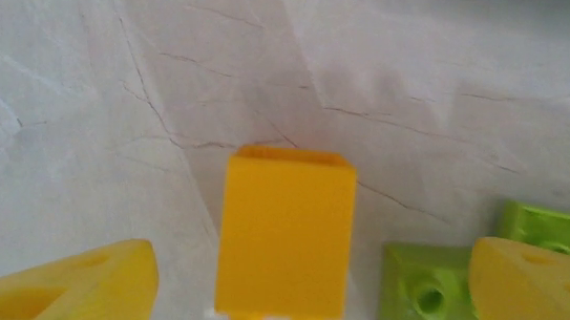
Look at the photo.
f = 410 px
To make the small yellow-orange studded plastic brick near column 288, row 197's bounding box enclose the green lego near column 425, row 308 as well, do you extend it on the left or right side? Right.
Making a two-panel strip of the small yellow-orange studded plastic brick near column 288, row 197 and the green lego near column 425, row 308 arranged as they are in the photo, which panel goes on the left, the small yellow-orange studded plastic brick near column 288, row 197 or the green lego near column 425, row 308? The small yellow-orange studded plastic brick.
